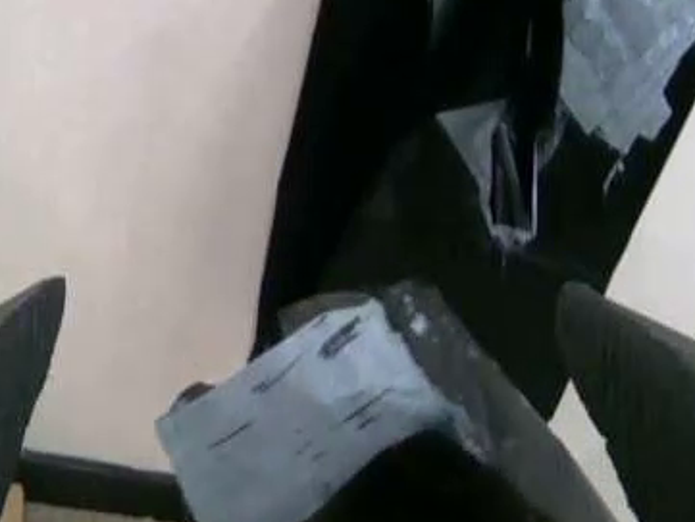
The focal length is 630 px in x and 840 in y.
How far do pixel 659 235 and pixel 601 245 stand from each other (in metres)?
0.145

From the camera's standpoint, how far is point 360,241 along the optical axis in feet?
1.557

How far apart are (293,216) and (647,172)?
28.0 cm

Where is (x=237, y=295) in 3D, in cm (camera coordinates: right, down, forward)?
(-10.4, 2.5, 58.6)

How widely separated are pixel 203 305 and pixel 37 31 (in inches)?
8.99

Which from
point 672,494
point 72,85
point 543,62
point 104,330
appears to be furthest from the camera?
point 104,330

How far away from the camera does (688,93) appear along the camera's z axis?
0.505 metres

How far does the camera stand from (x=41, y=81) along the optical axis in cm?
47.8

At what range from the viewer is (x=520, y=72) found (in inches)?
15.96

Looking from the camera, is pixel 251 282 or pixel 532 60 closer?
pixel 532 60

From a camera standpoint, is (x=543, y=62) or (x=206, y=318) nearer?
(x=543, y=62)

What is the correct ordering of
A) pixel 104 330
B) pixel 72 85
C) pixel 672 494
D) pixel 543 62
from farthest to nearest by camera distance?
pixel 104 330, pixel 72 85, pixel 543 62, pixel 672 494

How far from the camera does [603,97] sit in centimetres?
44.7

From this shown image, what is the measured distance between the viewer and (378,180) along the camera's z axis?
0.460m

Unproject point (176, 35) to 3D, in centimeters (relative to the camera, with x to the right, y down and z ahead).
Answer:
(-13.6, -13.4, 48.9)

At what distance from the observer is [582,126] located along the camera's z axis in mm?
450

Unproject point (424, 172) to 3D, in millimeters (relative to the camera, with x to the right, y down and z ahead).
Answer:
(52, -45, 440)

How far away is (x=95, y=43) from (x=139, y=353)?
0.735ft

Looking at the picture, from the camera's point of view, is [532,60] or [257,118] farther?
[257,118]

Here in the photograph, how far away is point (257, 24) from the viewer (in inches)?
19.68

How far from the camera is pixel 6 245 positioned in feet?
1.698

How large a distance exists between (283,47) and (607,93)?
23.7 cm

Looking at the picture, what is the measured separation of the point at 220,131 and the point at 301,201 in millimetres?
86
